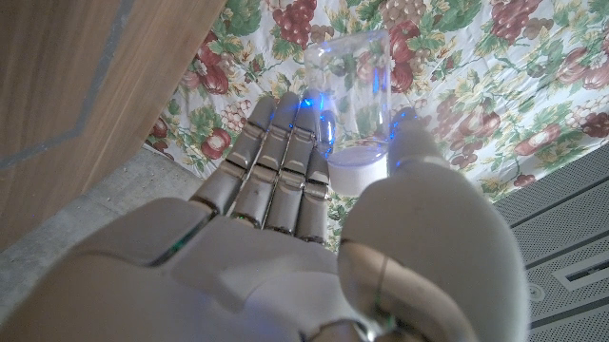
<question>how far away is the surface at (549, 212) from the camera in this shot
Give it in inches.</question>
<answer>41 inches</answer>
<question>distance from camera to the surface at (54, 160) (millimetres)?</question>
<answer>278 millimetres</answer>
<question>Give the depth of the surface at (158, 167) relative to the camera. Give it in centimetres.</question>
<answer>60 centimetres</answer>
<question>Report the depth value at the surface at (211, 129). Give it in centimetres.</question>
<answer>55 centimetres</answer>
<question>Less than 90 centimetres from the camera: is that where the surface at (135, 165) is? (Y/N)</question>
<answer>Y</answer>
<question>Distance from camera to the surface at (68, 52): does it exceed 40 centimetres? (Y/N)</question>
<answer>N</answer>
